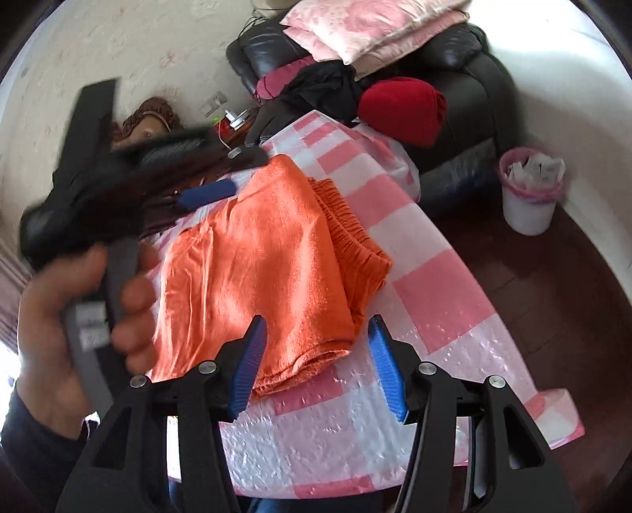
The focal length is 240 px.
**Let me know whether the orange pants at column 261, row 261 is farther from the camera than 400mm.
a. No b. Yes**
a

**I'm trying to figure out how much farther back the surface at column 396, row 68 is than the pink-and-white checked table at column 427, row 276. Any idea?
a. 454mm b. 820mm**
a

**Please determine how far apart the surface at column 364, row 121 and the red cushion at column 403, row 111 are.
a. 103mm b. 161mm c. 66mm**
a

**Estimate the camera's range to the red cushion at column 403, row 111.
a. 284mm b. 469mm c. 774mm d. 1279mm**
b

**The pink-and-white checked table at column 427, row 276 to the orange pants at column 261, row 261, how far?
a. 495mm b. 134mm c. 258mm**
b

